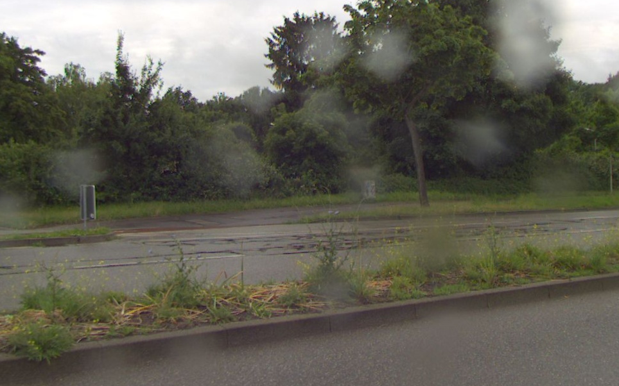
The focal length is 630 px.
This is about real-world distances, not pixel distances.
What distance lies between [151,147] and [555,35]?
25.6 m

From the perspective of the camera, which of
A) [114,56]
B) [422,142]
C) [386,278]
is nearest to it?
[386,278]

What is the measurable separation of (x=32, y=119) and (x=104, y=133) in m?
13.1

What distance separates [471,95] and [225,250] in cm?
2739

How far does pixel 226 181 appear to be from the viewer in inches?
1123

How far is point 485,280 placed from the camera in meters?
7.02

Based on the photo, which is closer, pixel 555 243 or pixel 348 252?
pixel 348 252

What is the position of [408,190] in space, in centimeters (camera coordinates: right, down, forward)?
(503, -16, 3265)

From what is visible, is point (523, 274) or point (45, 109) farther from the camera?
point (45, 109)

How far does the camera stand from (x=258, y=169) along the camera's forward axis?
96.2 feet

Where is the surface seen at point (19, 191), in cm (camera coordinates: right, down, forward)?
(-1212, -6, 2578)

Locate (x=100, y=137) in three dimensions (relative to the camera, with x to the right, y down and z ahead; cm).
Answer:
(-875, -224, 2587)

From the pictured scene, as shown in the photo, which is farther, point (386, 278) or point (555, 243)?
point (555, 243)

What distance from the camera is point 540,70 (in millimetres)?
36985

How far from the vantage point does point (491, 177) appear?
36382 mm

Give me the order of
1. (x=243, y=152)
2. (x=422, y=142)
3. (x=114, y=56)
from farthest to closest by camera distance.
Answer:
(x=422, y=142)
(x=243, y=152)
(x=114, y=56)

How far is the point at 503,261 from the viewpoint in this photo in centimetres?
778

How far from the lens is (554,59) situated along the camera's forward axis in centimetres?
3973

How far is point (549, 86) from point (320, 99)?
734 inches

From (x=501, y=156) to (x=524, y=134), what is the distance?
8.07 ft

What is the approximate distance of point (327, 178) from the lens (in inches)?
1263

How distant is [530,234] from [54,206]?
2077 centimetres

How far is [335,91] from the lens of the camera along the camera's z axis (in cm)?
2469
